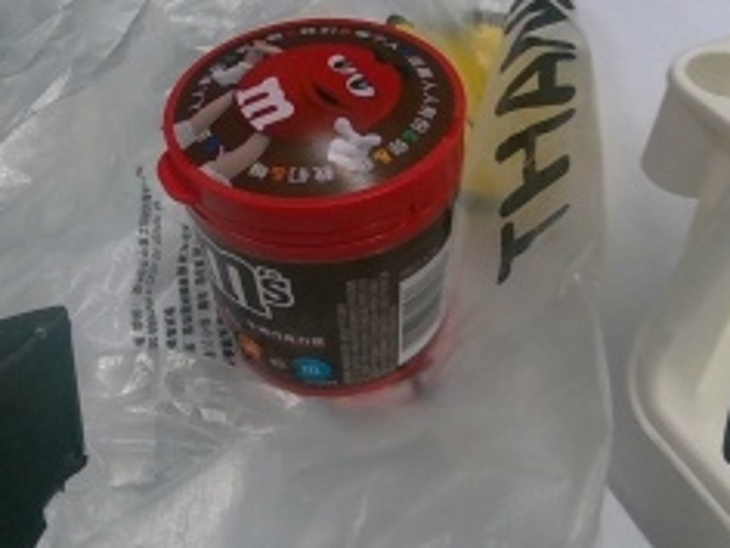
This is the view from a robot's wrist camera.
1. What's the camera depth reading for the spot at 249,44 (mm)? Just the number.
155
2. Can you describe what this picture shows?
A round brown M&M's container with a red lid sits on a crinkled, see-through plastic bag, with a white plastic object to the right and a dark object at the left edge.
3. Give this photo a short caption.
Candy tub on a plastic bag
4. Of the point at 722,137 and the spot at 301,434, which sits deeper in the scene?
spot at 301,434
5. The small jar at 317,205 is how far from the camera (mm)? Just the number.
123
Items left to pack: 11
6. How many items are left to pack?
11 items
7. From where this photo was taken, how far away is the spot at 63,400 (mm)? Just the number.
73
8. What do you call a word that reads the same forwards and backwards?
A palindrome
